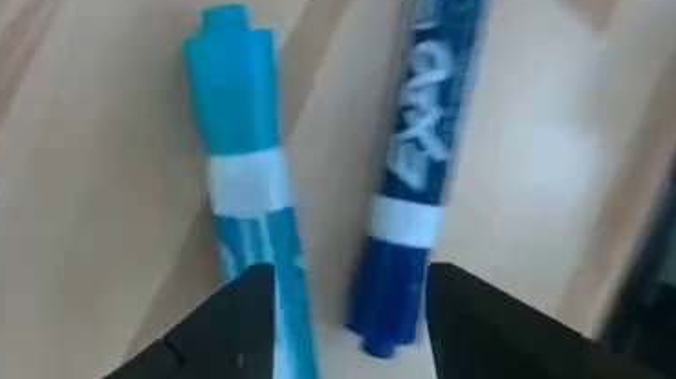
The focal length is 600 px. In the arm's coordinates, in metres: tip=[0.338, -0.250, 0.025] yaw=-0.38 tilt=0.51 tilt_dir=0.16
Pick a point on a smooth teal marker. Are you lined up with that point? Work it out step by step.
Smooth teal marker: at (292, 335)
Where the gripper would land: (307, 270)
Error right in the image ≈ -0.004 m
Error up in the image ≈ -0.014 m
Image right, in the arm's axes = (cos(yaw), sin(yaw)) = (cos(-0.38), sin(-0.38)) = (0.929, -0.371)
Image up, in the arm's axes = (-sin(yaw), cos(yaw)) = (0.371, 0.929)
Move = error right × image right + error up × image up = -0.004 × (0.929, -0.371) + (-0.014) × (0.371, 0.929) = (-0.009, -0.012) m
New position = tip + move = (0.338, -0.250) + (-0.009, -0.012) = (0.329, -0.262) m
Length of the move = √((-0.009)² + (-0.012)²) = 0.015 m
Lined up (within 0.02 m)? 0.015 < 0.02, so yes
